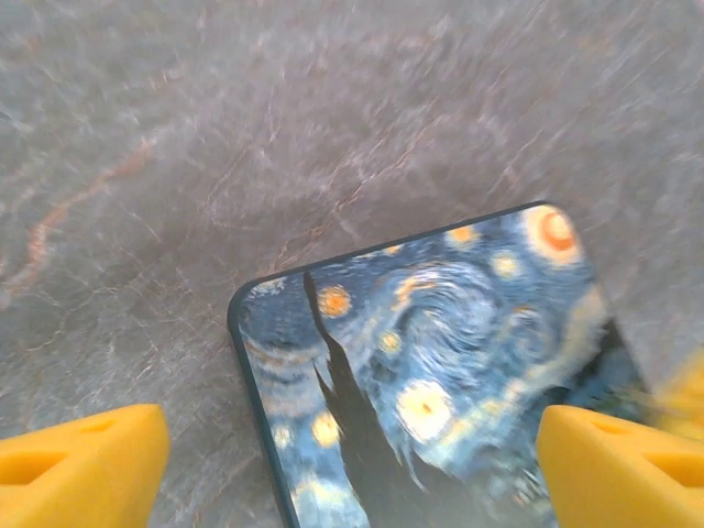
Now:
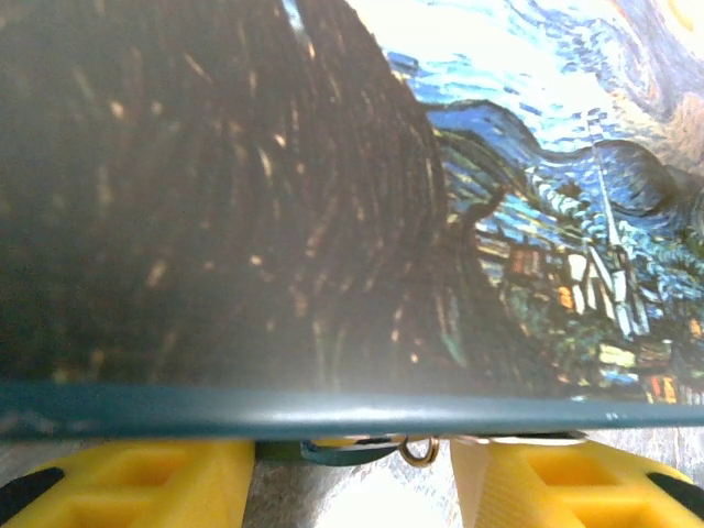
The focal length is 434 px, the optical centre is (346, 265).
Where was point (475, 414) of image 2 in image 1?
moved
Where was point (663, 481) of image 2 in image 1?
on the gripper
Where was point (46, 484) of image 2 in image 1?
on the gripper
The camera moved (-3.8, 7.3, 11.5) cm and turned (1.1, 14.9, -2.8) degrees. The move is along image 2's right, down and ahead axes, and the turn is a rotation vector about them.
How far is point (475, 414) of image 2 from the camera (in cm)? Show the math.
Match in image 1: it moved, so can't triangulate
Estimated depth ~ 5.3 cm
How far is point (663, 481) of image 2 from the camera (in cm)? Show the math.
Match in image 1: it moves with the camera, so can't triangulate
Estimated depth ~ 6.1 cm
